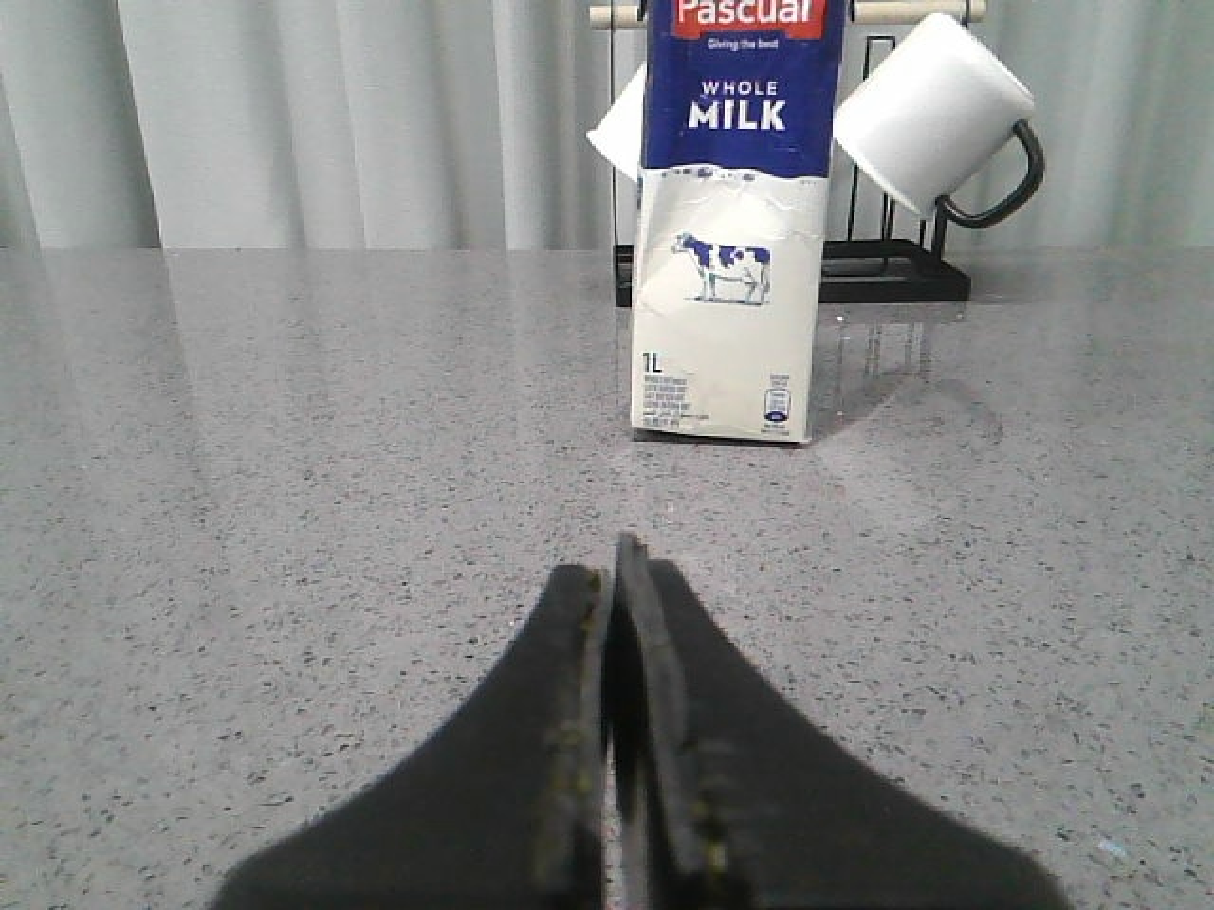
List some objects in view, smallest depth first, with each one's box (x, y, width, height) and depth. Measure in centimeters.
blue white milk carton: [632, 0, 214, 442]; 34.2 cm
white mug: [835, 13, 210, 215]; 52.6 cm
black mug rack: [611, 34, 360, 273]; 68.3 cm

